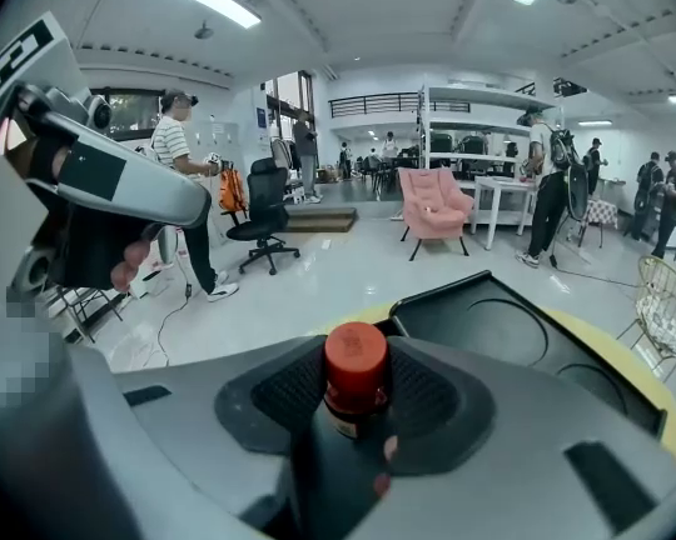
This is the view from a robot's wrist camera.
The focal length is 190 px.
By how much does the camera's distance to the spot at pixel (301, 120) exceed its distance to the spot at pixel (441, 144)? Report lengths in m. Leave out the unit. 0.87
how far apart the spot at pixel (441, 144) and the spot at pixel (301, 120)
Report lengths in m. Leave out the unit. 2.33
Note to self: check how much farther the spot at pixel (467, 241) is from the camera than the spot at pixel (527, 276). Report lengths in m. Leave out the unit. 0.69
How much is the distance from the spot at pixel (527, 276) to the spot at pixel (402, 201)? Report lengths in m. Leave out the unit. 2.08
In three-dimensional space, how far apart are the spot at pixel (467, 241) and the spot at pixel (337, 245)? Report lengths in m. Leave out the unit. 1.56
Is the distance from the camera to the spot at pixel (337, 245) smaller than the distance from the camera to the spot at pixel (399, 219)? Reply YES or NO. YES
